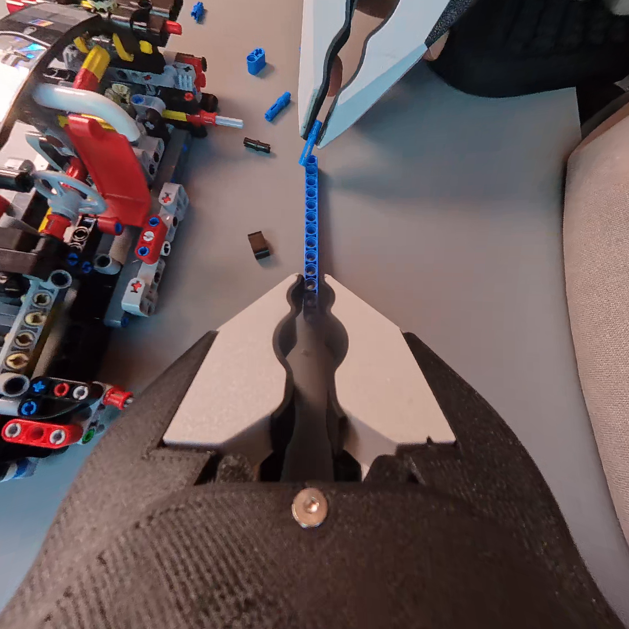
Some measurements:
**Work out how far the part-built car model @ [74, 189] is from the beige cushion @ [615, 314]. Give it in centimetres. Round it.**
25 centimetres

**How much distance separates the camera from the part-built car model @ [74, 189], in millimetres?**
110 millimetres

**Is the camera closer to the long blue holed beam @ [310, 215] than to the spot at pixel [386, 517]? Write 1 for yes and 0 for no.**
0

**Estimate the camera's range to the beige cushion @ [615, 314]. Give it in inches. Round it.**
6 inches

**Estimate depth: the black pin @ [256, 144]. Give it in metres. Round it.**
0.18 metres

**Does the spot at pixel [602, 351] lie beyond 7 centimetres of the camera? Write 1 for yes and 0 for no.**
1

